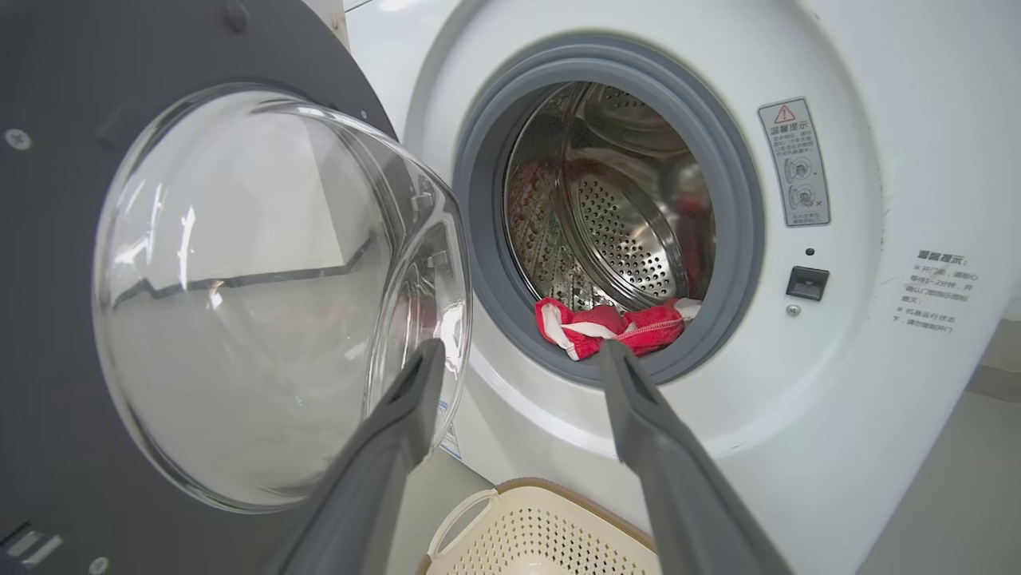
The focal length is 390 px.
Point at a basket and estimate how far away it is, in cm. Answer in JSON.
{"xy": [544, 532], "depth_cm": 55.6}
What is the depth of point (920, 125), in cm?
18.9
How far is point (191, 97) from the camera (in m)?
0.197
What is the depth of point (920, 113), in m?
0.187
